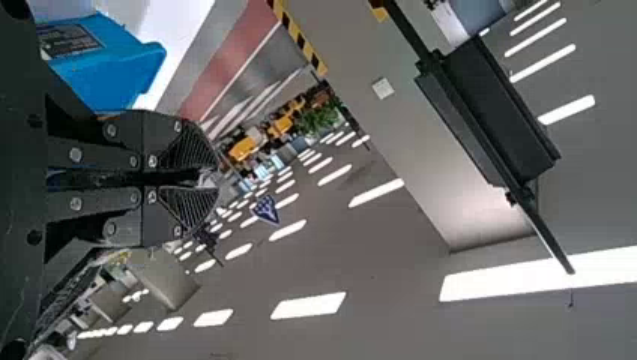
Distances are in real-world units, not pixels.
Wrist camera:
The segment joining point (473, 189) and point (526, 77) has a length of 4.14 metres.
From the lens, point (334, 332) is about 2.96 metres away.
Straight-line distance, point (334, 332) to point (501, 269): 1.53 metres.
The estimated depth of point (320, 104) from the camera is 11.00 metres.
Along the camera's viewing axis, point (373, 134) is 2.62 metres out.
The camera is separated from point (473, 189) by 2.46 metres.
